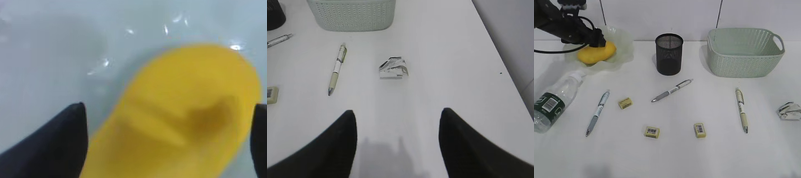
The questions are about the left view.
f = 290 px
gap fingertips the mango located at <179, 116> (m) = 0.017
